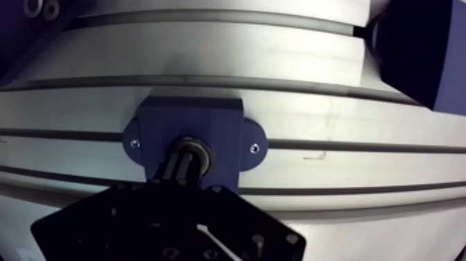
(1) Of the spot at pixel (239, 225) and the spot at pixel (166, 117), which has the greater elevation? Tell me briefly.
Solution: It's the spot at pixel (239, 225).
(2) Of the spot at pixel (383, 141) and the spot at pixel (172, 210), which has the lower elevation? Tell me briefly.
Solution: The spot at pixel (383, 141) is lower.
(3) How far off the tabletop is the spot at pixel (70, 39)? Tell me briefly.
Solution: It's 0.0 cm up.
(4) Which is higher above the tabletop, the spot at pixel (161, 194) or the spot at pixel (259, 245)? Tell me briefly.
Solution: It's the spot at pixel (259, 245).
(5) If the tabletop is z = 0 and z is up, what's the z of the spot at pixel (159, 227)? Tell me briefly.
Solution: It's 12.3 cm up.
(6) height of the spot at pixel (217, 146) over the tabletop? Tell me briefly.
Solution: It's 2.6 cm up.
